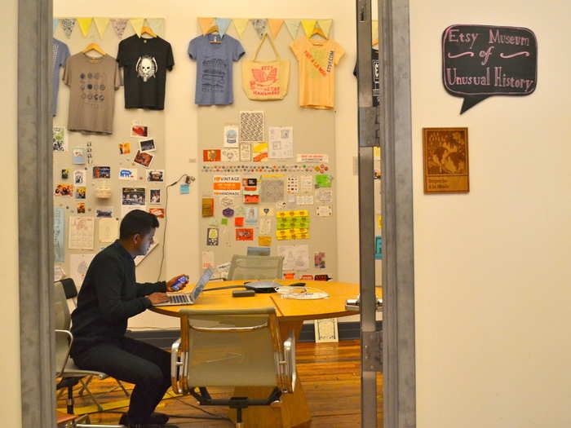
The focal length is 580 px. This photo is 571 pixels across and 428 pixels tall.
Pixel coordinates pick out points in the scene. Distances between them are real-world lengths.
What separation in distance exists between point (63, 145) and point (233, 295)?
2.61 m

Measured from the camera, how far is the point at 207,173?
215 inches

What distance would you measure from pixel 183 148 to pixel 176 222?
69 centimetres

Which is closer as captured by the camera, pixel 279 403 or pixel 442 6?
pixel 442 6

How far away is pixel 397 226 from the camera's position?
5.95ft

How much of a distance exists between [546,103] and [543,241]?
0.44m

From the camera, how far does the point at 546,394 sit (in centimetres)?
189

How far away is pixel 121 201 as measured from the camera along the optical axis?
5.40m

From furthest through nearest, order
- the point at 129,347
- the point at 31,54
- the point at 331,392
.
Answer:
the point at 331,392 → the point at 129,347 → the point at 31,54

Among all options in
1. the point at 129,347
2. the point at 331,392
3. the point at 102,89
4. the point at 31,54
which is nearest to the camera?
the point at 31,54

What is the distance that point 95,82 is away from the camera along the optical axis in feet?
17.4

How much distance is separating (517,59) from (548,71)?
0.11 metres

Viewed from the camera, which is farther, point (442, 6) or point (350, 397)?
point (350, 397)

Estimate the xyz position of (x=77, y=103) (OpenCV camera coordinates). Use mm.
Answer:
(-1889, -1006, 5301)

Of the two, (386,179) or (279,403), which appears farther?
(279,403)

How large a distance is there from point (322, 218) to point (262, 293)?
180cm

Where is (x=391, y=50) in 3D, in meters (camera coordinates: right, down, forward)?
(0.33, -0.51, 1.82)

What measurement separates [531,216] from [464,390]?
23.6 inches

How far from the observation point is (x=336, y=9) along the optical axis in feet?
18.1

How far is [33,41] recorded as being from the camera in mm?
1739

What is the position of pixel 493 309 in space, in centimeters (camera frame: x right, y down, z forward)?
(67, 31, 187)

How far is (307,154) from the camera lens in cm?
554

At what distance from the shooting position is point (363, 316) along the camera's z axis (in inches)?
79.6
